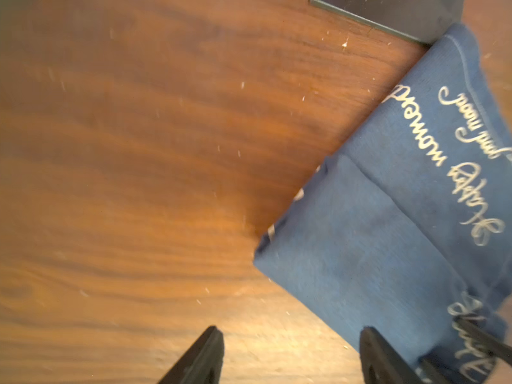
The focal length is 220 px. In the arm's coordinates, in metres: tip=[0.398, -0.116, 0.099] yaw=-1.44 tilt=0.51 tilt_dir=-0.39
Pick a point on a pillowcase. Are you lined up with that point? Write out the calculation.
Pillowcase: at (396, 216)
Where the gripper would land: (266, 275)
Error right in the image ~ 0.106 m
Error up in the image ~ 0.034 m
Image right, in the arm's axes = (cos(yaw), sin(yaw)) = (cos(-1.44), sin(-1.44)) = (0.130, -0.991)
Image up, in the arm's axes = (-sin(yaw), cos(yaw)) = (0.991, 0.130)
Move = error right * image right + error up * image up = 0.106 * (0.130, -0.991) + 0.034 * (0.991, 0.130) = (0.047, -0.101) m
Goal = tip + move = (0.398, -0.116) + (0.047, -0.101) = (0.445, -0.217) m
Distance to move = sqrt(0.047**2 + (-0.101)**2) = 0.111 m
Lined up (within 0.02 m)? 0.111 >= 0.02, so no
